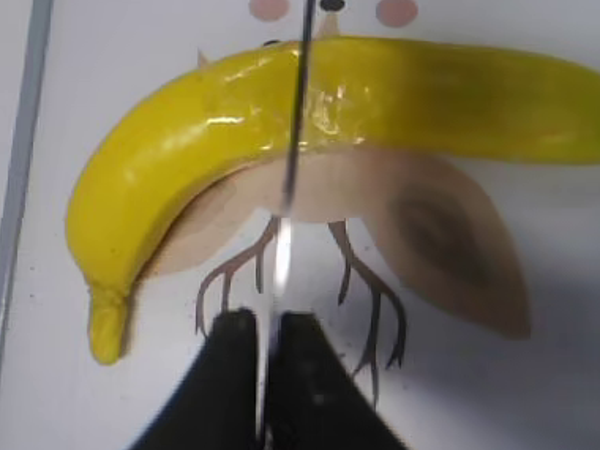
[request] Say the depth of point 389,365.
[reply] Point 389,365 sits about 236 mm away.
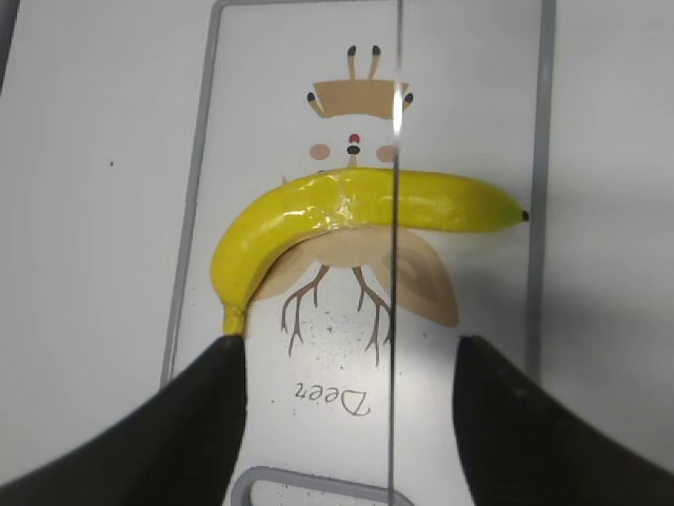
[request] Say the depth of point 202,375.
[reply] Point 202,375 sits about 97 mm away.
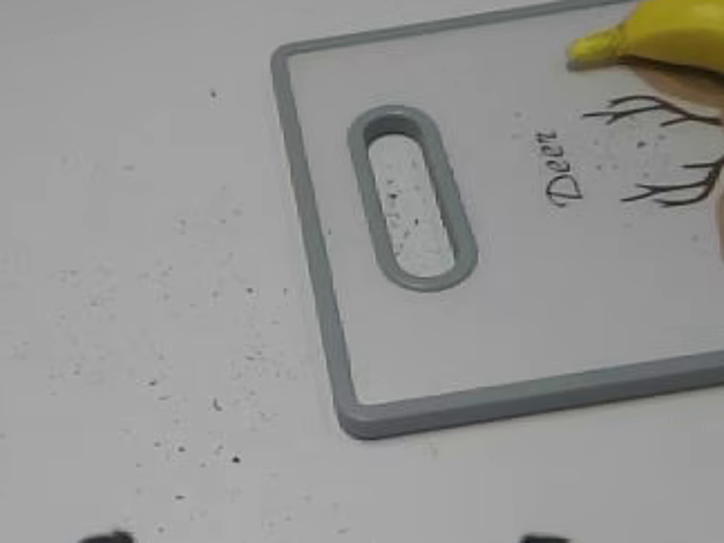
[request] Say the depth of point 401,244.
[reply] Point 401,244 sits about 437 mm away.
